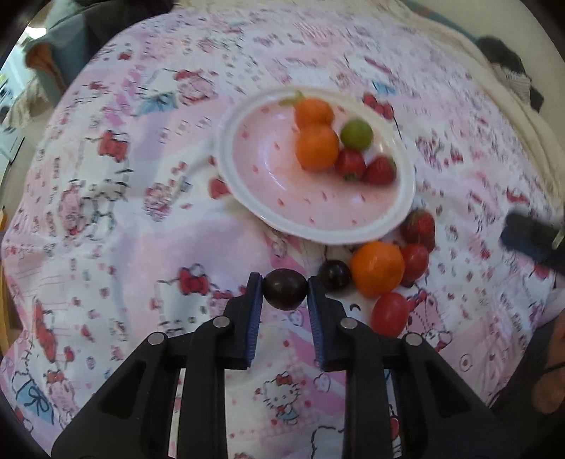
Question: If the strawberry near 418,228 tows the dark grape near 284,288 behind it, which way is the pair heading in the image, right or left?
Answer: right

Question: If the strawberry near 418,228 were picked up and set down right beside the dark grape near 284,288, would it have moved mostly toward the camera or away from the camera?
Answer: toward the camera

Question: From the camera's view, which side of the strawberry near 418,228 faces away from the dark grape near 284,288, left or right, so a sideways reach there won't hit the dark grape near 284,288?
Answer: right

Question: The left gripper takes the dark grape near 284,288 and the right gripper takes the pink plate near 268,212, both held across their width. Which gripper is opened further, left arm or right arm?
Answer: right arm

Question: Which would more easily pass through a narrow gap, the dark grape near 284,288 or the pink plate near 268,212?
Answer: the dark grape

